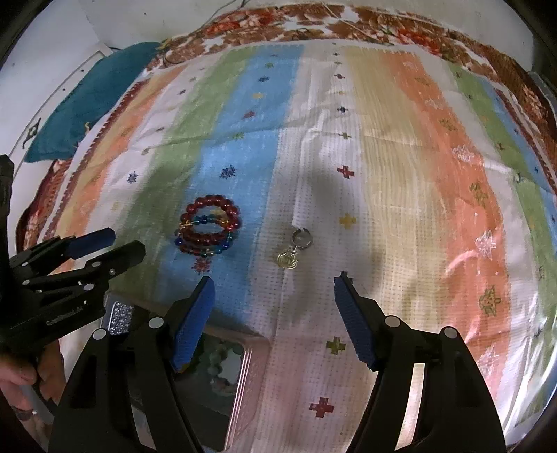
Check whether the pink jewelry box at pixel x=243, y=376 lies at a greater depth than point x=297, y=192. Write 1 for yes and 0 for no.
0
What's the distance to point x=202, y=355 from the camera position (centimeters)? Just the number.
16.9
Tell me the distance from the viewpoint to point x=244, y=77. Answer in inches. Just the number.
13.8
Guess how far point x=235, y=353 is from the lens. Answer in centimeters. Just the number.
16.6
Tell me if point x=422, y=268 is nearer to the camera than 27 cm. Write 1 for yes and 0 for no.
1
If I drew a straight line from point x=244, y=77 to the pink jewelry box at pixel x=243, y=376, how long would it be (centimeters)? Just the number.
46.7
